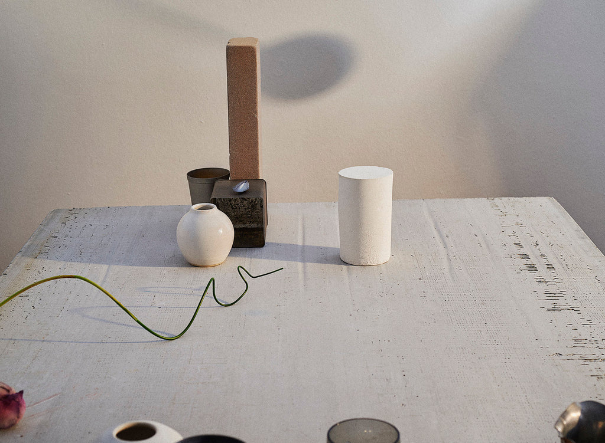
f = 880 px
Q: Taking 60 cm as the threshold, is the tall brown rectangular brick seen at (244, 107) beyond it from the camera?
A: yes
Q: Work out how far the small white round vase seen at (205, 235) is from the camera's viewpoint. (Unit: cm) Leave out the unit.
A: 120.2
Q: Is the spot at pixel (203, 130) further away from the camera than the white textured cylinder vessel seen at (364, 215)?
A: yes
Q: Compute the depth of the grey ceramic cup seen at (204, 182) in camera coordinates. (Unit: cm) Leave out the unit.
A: 136.9
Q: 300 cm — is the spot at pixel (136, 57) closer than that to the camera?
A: yes
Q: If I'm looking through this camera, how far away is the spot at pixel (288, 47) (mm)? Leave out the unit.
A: 1843
